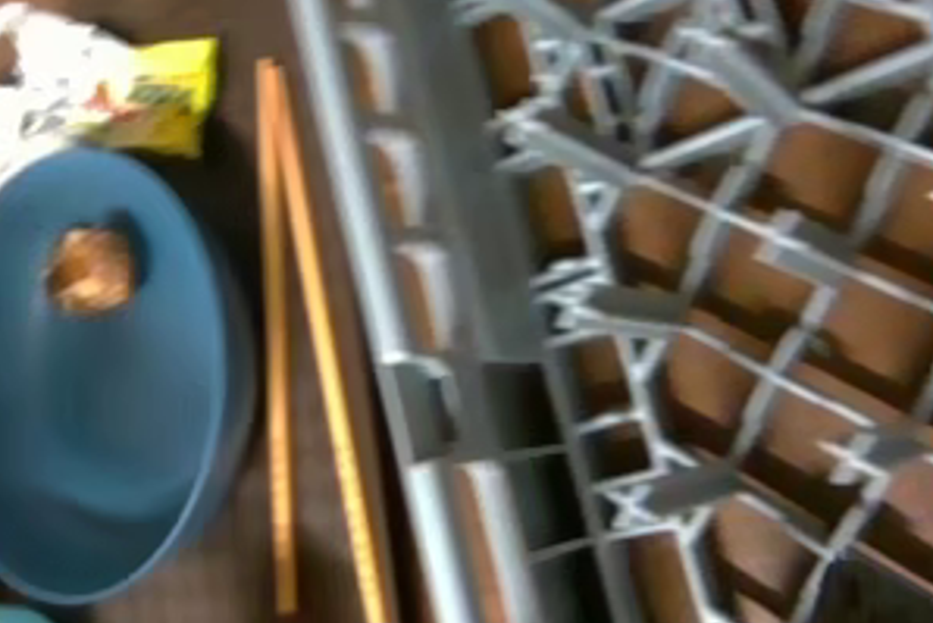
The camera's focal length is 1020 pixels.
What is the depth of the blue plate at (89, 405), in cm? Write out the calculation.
Physical size ≈ 19.5 cm
Edge pixels: (21, 173), (153, 568)
Size in pixels = √((153 - 21)² + (568 - 173)²) = 416 px
Depth = focal length · physical size / size in pixels = 1020 · 19.5 / 416 = 47.8 cm
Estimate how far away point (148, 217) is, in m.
0.481
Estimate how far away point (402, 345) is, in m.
0.291
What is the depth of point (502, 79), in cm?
37.9
